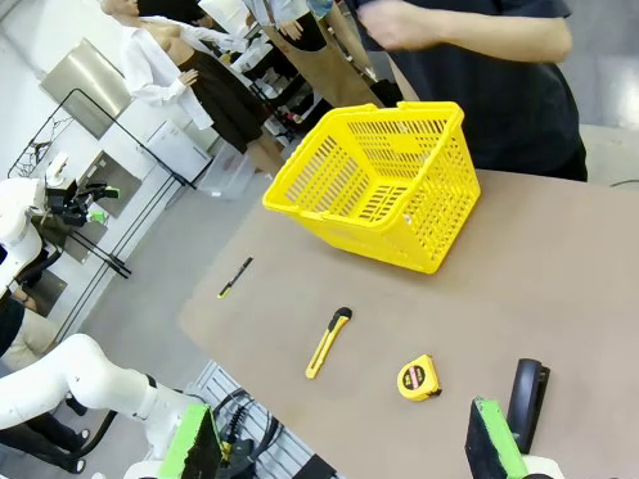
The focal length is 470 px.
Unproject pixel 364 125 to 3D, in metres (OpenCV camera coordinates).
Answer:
(0.088, -0.227, 0.903)

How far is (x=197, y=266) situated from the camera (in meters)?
3.40

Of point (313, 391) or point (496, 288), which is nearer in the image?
point (496, 288)

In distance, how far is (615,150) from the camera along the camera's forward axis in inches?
68.94

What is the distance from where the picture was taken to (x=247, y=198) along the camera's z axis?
138.60 inches

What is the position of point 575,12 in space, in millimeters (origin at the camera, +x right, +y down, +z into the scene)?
(1662, -1534, 2496)

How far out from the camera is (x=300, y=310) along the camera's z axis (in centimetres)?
94.0

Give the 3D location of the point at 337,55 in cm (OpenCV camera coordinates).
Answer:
(8.5, -93.4, 224.1)

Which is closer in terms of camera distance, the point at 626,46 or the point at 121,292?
the point at 626,46

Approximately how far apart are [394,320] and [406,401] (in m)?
0.15

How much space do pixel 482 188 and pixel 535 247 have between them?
0.605ft

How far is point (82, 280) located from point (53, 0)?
280.2 cm

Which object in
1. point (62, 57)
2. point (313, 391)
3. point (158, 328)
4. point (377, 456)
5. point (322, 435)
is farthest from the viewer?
point (62, 57)

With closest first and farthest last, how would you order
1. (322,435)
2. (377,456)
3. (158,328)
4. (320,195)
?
(377,456)
(322,435)
(320,195)
(158,328)

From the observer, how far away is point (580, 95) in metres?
2.07

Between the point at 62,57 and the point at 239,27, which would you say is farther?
the point at 62,57

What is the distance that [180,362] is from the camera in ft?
9.10

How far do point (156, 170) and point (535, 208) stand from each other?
169.93 inches

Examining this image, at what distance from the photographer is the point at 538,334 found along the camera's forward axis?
1.945 ft

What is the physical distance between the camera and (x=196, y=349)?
2.76 meters

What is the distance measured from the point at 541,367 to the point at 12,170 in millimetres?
4538

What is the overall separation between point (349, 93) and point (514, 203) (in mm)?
1744

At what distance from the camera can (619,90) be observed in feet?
6.33
